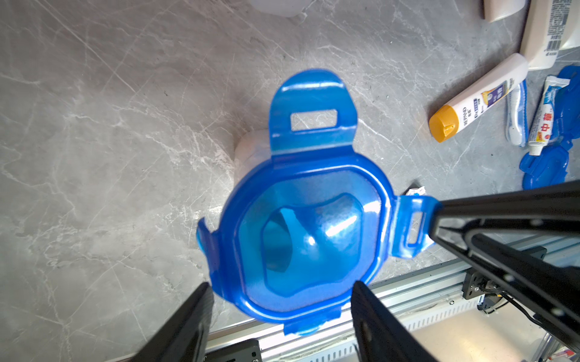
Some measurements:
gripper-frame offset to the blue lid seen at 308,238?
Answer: 1.1 centimeters right, 2.7 centimeters up, 0.4 centimeters forward
